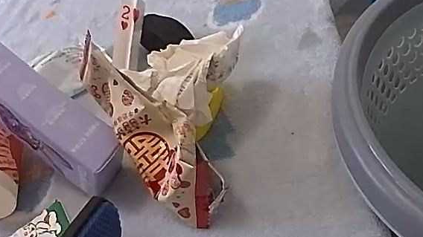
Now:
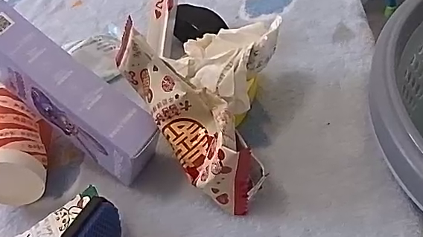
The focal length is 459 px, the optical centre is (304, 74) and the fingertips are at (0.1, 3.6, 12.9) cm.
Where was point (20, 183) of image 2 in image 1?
out of view
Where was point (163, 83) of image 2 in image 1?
[123, 97]
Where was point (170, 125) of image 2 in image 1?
[131, 140]
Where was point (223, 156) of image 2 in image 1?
[181, 171]
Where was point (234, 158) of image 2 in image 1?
[192, 173]
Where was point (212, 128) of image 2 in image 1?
[172, 142]
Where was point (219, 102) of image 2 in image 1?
[178, 116]
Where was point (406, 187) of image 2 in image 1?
[366, 198]
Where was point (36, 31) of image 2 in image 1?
[0, 47]
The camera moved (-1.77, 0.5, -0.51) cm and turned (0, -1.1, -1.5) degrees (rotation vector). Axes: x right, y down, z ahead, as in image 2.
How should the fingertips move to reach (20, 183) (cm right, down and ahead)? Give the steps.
Match in image 1: out of view, so can't triangulate
Estimated depth ≈ 25.6 cm
Right of the camera ≈ -18.8 cm
Down from the camera ≈ 7.3 cm
From the fingertips = (right, down, depth) - fingertips = (-18.8, 7.3, 25.6) - (0.1, 3.6, 12.9) = (-18.9, 3.7, 12.7) cm
Between the fingers? no
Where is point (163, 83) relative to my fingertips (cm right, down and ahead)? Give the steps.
Match in image 1: (123, 97)
Lens distortion: too large to triangulate
Estimated depth ≈ 25.4 cm
Right of the camera ≈ -8.1 cm
Down from the camera ≈ 0.5 cm
From the fingertips = (right, down, depth) - fingertips = (-8.1, 0.5, 25.4) - (0.1, 3.6, 12.9) = (-8.2, -3.1, 12.5) cm
Between the fingers? no
